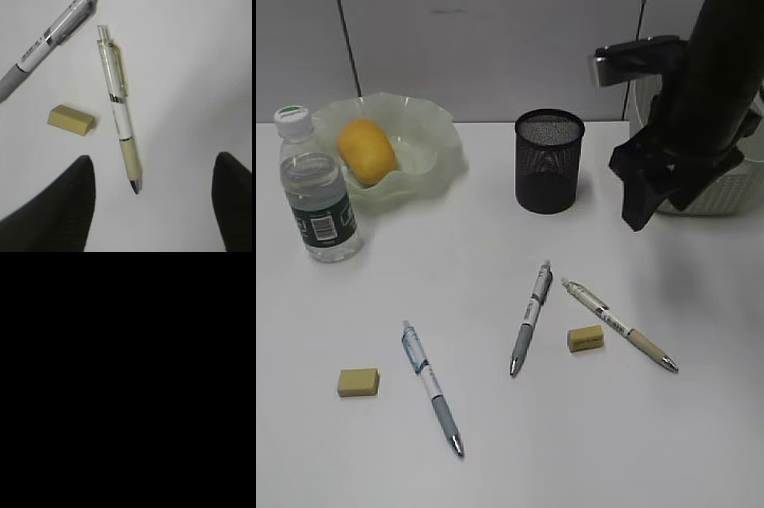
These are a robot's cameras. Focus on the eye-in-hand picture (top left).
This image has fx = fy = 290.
- What planar move lines the claw up with the grey pen near 41,47, no forward motion?
A: 8.6 centimetres right and 2.7 centimetres up
B: 8.6 centimetres left and 2.7 centimetres up
C: 8.6 centimetres right and 2.7 centimetres down
D: 8.6 centimetres left and 2.7 centimetres down
- B
- If the end effector travels 7.2 centimetres straight along where it's pointed, does it stop short of the beige pen near 119,106?
A: No
B: Yes
- B
- The grey pen near 41,47: still ahead of the fingertips after they advance 26 centimetres in the direction they face?
A: Yes
B: No
- B
- Fingertips: closer than 8.4 centimetres to the eraser near 71,119?
A: Yes
B: No
- B
- How far sideways must you move the gripper to be aligned with the beige pen near 119,106?
A: 2.7 centimetres left
B: 2.7 centimetres right
- A
